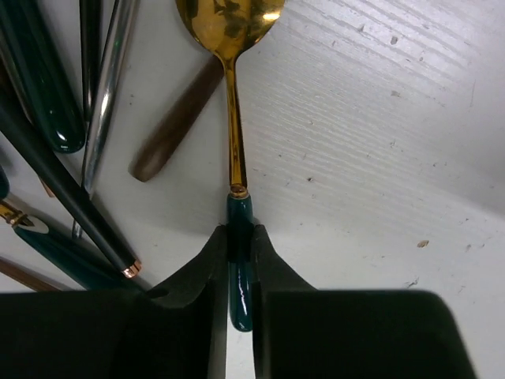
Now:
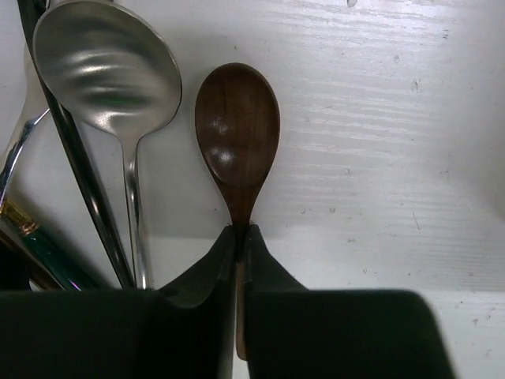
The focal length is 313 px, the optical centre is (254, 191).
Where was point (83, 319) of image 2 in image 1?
on the gripper
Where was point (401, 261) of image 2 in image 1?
[434, 143]
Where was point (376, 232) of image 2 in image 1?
[427, 92]
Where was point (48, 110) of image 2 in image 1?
out of view
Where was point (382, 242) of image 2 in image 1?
[427, 109]
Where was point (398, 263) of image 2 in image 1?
[431, 145]
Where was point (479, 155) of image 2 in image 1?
out of view
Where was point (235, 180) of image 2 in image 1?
moved
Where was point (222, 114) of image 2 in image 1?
out of view
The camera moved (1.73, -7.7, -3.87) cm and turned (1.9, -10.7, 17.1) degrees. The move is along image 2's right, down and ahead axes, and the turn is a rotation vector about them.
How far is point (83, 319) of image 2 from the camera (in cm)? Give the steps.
Same point in image 1: it moves with the camera, so can't triangulate
Depth ≈ 3.2 cm
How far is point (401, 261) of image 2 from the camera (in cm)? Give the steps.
Same point in image 1: (434, 143)
Lens distortion: small
With the camera's turn undone = (434, 143) rotated by (-1.9, 10.7, -17.1) degrees = (495, 81)
Parallax in y = 81 - 261 = -180 px
Pixels from centre = 81 - 191 = -110 px
Depth = (focal length · move down - pixels from centre · move ahead) / parallax = (313 · (-7.7) - (-110) · (-3.87)) / (-180) = (-2410.1 - 425.7) / (-180) = -2835.8 / (-180) = 15.8 cm
